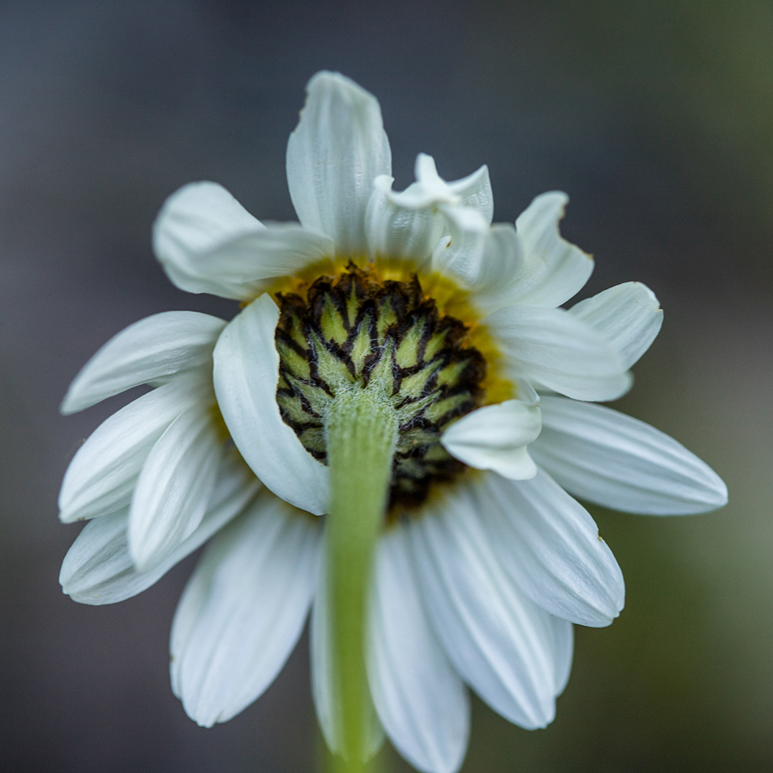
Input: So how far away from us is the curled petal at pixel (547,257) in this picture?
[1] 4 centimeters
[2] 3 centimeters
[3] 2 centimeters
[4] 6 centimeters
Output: 4
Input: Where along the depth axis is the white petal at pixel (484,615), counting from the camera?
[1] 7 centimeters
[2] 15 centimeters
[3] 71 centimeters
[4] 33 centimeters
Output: 1
